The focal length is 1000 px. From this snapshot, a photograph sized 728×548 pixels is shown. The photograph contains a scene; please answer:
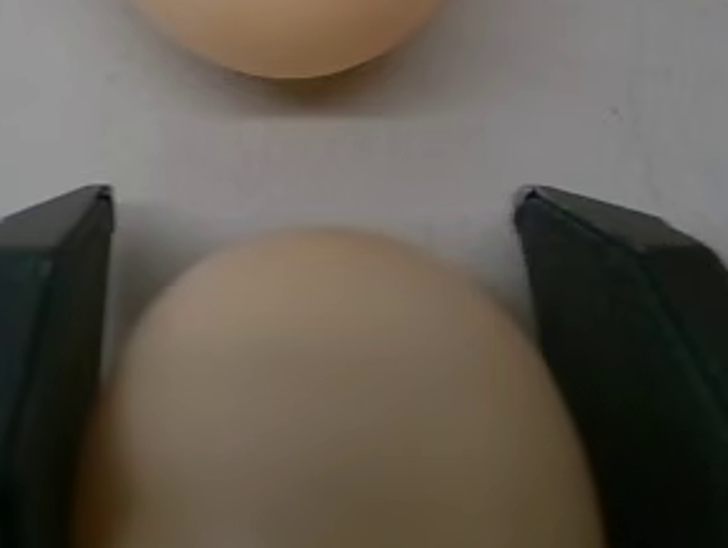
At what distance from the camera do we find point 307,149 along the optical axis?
0.10 m

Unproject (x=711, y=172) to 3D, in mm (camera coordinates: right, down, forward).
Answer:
(34, -10, 103)

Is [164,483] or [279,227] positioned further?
[279,227]

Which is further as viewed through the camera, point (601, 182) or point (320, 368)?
point (601, 182)

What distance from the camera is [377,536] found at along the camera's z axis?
0.07 meters

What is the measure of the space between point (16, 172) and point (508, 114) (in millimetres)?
53

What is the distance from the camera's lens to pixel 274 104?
0.10 metres

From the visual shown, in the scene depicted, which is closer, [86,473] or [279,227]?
[86,473]

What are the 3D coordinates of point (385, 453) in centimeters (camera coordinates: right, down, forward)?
(0.1, 1.3, 7.3)

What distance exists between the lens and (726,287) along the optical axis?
3.16 inches

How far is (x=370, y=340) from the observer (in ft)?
0.26

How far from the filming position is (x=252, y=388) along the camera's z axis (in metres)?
0.07

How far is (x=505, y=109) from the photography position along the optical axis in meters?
0.11

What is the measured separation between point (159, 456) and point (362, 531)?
0.02m

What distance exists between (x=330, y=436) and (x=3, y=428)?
2.3cm

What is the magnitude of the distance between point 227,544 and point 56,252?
0.088 ft

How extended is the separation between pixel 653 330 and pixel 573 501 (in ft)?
0.05

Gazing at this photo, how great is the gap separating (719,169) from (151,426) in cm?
6.3

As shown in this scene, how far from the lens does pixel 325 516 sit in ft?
0.23

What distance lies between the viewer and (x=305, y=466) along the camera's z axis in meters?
0.07

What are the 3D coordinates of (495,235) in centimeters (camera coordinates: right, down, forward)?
(1.3, -0.4, 10.2)
